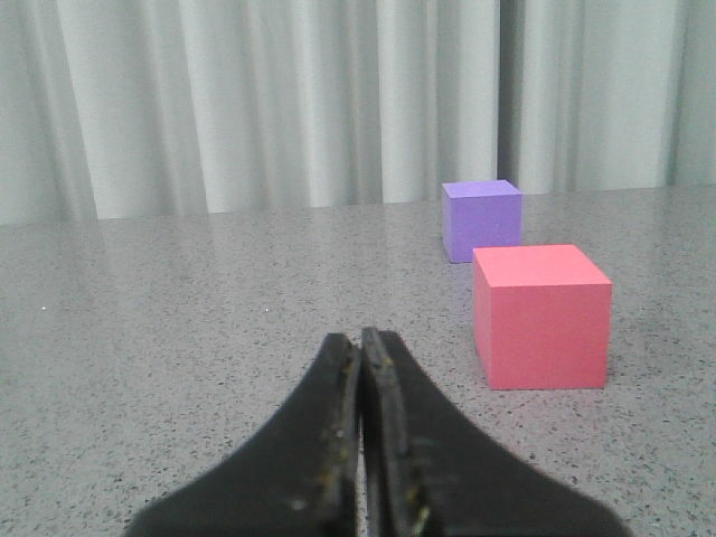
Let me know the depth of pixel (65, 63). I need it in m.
0.674 m.
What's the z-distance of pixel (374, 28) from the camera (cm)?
67.6 cm.
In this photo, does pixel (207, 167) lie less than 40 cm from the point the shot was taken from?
No.
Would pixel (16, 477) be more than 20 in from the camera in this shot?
No.
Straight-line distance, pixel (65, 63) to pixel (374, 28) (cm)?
37.9 cm.
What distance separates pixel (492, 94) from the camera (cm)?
68.0 cm.
